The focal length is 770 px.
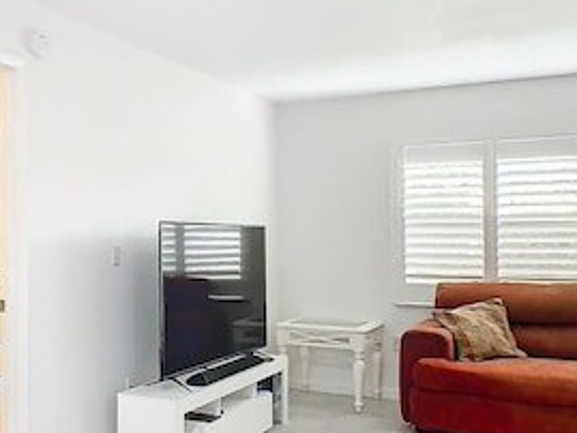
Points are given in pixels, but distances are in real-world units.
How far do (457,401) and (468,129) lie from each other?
2.18 m

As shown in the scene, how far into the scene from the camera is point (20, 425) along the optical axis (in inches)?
136

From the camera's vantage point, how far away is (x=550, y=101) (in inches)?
239

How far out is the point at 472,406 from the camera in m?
5.02

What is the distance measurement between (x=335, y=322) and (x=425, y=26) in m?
2.68

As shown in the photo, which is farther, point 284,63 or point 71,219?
point 284,63

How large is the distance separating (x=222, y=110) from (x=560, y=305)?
2682 mm

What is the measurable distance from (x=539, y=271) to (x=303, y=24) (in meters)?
2.82

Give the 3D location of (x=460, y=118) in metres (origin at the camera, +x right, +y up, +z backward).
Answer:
(1.25, 0.73, -6.27)

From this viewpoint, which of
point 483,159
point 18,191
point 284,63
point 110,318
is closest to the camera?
point 18,191

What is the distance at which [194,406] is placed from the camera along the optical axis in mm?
4040

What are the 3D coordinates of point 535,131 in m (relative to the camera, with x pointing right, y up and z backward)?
(1.73, 0.60, -6.09)

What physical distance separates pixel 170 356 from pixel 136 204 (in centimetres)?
95

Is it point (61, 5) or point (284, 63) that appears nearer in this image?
point (61, 5)

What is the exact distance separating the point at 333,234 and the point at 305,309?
26.8 inches

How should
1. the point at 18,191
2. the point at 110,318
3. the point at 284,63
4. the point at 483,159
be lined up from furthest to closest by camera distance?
the point at 483,159
the point at 284,63
the point at 110,318
the point at 18,191

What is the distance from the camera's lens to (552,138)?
6042mm

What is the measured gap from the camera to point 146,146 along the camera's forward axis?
15.2ft

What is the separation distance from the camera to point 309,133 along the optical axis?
6.71 m

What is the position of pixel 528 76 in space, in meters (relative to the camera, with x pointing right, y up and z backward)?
(1.65, 0.99, -5.98)

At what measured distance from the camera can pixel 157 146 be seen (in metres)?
4.76

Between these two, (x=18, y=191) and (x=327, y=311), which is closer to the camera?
(x=18, y=191)

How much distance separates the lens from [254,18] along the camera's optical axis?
413 centimetres
